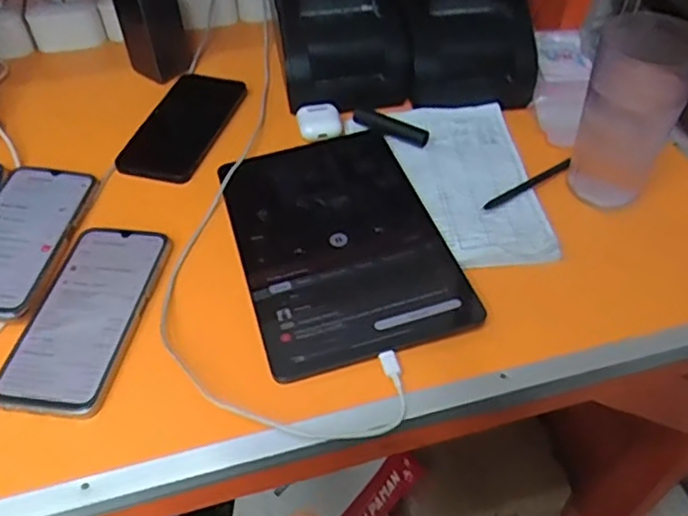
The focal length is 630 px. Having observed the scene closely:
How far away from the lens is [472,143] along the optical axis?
57.4 centimetres

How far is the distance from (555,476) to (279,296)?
26.82 inches

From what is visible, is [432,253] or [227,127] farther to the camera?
[227,127]

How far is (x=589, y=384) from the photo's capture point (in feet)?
1.528

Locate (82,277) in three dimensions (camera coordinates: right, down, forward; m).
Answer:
(-0.212, 0.016, 0.512)

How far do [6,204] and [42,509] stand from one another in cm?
28.4

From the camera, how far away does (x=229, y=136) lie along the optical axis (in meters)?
0.640

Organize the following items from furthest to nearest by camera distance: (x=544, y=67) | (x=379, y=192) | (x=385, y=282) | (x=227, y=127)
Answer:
(x=544, y=67) > (x=227, y=127) > (x=379, y=192) > (x=385, y=282)

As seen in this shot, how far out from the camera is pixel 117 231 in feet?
1.813

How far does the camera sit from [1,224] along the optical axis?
542 millimetres

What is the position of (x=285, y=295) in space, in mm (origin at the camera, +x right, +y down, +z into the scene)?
(-46, 29, 493)

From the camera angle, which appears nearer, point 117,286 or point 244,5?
point 117,286

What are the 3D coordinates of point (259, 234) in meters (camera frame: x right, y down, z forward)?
(-0.072, -0.020, 0.542)

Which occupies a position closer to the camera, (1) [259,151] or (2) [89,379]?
(2) [89,379]

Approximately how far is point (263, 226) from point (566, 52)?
40.9 cm

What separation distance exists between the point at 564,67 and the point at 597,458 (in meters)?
0.568

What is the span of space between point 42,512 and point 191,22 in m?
0.619

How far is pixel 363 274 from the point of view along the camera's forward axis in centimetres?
50.1

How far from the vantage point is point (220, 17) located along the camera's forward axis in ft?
2.622

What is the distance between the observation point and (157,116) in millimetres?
664

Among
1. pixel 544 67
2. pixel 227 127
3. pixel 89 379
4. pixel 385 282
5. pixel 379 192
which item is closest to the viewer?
pixel 89 379

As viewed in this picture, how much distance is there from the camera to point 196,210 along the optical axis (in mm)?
567

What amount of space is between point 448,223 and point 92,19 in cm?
52.6
